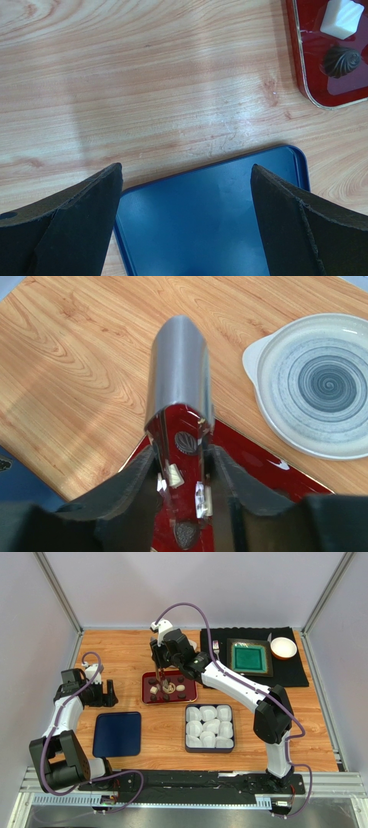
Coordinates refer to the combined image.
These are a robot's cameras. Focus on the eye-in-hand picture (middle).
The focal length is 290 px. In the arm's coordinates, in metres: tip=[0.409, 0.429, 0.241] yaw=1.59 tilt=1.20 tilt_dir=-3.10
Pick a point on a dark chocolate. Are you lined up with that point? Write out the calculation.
Dark chocolate: at (187, 440)
Spot straight below the gripper: (181, 452)
Gap right in the image ≈ 0.006 m
Gap up in the image ≈ 0.000 m
Image right, in the arm's axes = (cos(yaw), sin(yaw)) = (cos(1.59), sin(1.59)) = (-0.019, 1.000)
Image up, in the arm's axes = (-sin(yaw), cos(yaw)) = (-1.000, -0.019)
Move = gap right * image right + gap up * image up = 0.006 * (-0.019, 1.000) + 0.000 * (-1.000, -0.019) = (0.000, 0.006) m
Target = tip + move = (0.409, 0.429) + (0.000, 0.006) = (0.409, 0.435) m
Length of the move = sqrt(0.000^2 + 0.006^2) = 0.006 m
Lined up (within 0.02 m)? 0.006 < 0.02, so yes
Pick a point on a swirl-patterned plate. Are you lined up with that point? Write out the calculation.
Swirl-patterned plate: at (338, 386)
Spot straight below the gripper: (181, 452)
Gap right in the image ≈ 0.177 m
Gap up in the image ≈ 0.119 m
Image right, in the arm's axes = (cos(yaw), sin(yaw)) = (cos(1.59), sin(1.59)) = (-0.019, 1.000)
Image up, in the arm's axes = (-sin(yaw), cos(yaw)) = (-1.000, -0.019)
Move = gap right * image right + gap up * image up = 0.177 * (-0.019, 1.000) + 0.119 * (-1.000, -0.019) = (-0.122, 0.175) m
Target = tip + move = (0.409, 0.429) + (-0.122, 0.175) = (0.287, 0.604) m
Length of the move = sqrt((-0.122)^2 + 0.175^2) = 0.213 m
Lined up (within 0.02 m)? 0.213 >= 0.02, so no
